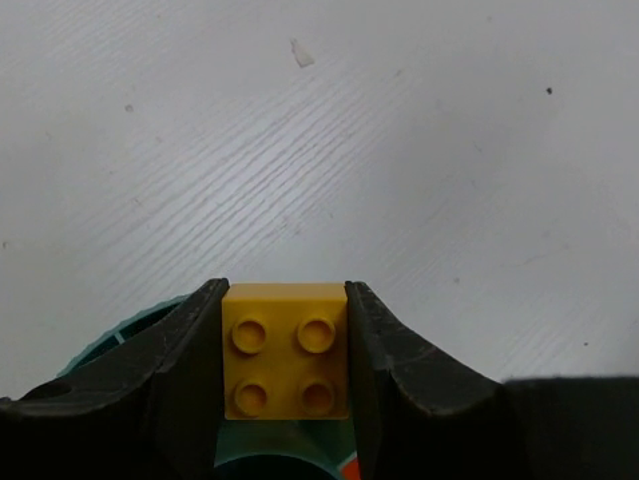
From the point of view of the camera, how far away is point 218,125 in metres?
0.263

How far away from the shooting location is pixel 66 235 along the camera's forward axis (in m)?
0.241

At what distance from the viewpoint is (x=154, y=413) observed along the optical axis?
0.247 ft

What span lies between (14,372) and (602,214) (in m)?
0.318

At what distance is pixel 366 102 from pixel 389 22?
0.164 feet

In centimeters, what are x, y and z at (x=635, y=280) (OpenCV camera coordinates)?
(18.2, 2.3, 30.3)

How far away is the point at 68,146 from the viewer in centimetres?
24.6

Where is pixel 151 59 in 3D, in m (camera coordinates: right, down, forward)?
(-0.085, -0.091, 0.260)

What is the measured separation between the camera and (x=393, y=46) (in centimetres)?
28.9

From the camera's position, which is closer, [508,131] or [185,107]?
[185,107]

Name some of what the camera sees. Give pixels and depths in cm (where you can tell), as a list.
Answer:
- small orange-yellow square plastic brick [286,363]: 12.9 cm
- round teal plastic divided dish [129,330]

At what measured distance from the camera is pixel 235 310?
12.8cm

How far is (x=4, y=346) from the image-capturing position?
230 millimetres

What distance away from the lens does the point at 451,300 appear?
0.278 metres

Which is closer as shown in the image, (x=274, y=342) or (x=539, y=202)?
(x=274, y=342)

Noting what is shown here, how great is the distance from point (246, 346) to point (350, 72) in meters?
0.197

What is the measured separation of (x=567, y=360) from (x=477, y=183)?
10.8 cm

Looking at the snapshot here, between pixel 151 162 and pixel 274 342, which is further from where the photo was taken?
pixel 151 162
